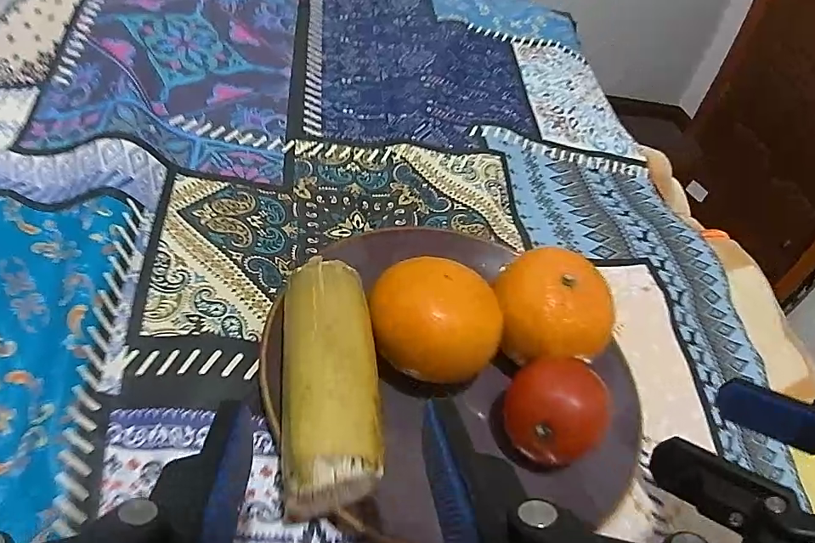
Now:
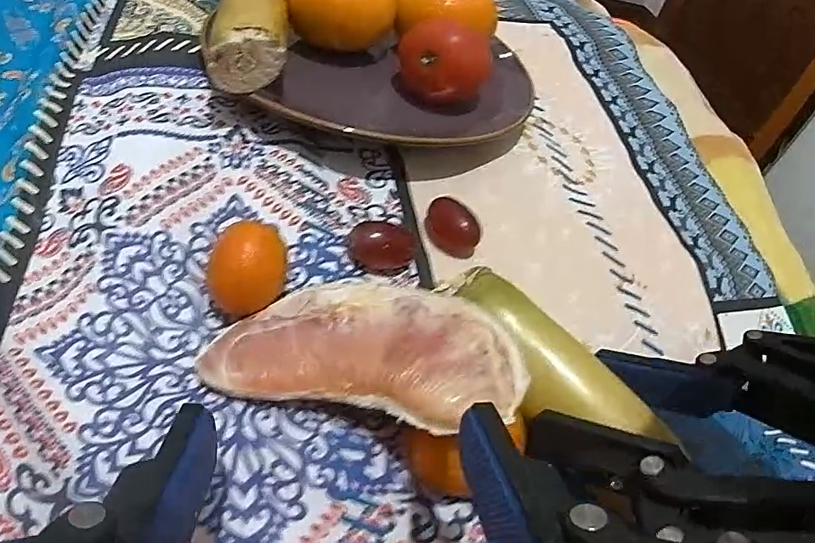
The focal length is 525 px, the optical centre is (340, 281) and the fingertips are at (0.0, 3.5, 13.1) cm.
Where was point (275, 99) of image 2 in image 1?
[367, 520]
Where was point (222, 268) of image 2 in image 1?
out of view
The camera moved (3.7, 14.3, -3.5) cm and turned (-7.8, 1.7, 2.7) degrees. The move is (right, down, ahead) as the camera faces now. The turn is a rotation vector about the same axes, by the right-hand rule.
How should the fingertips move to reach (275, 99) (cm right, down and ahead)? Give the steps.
In image 1: (367, 520)
Lens distortion: significant, but it mostly cancels in the depth
Without the rotation = (367, 520) rotated by (7.8, -1.7, -2.7) degrees = (359, 437)
Shift in y = 437 - 99 = 338 px
Pixels from centre = 437 - 281 = 156 px
Depth = (focal length * move down - pixels from centre * move ahead) / shift = (525 * 14.3 - 156 * (-3.5)) / 338 = (7507.5 - (-546)) / 338 = 8053.5 / 338 = 23.8 cm
Right of the camera ~ -3.1 cm
Down from the camera ~ -8.6 cm
From the fingertips = (right, down, depth) - fingertips = (-3.1, -8.6, 23.8) - (0.0, 3.5, 13.1) = (-3.1, -12.1, 10.7) cm
Between the fingers? no
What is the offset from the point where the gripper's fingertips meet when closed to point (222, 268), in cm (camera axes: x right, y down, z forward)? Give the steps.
In image 1: out of view, so can't triangulate
Depth ~ 17.3 cm
Right of the camera = (x - centre x) * depth / focal length = (222 - 340) * 17.3 / 525 = -3.9 cm
Down from the camera = (y - centre y) * depth / focal length = (268 - 281) * 17.3 / 525 = -0.4 cm
From the fingertips = (right, down, depth) - fingertips = (-3.9, -0.4, 17.3) - (0.0, 3.5, 13.1) = (-3.9, -3.9, 4.2) cm
Between the fingers? no
